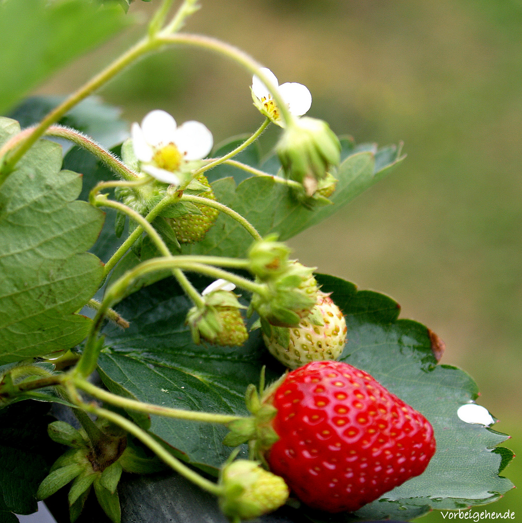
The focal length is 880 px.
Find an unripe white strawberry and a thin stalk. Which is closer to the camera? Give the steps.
Unripe white strawberry: at (309, 335), depth ≈ 20.4 cm
Thin stalk: at (132, 276), depth ≈ 15.8 cm
Comparison: 15.8 < 20.4
Closer: thin stalk
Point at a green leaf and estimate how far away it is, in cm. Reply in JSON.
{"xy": [369, 350], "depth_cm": 22.4}
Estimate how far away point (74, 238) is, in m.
0.182
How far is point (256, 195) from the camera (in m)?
0.219
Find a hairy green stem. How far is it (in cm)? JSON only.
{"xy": [151, 407], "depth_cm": 16.1}
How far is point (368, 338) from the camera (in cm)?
22.6
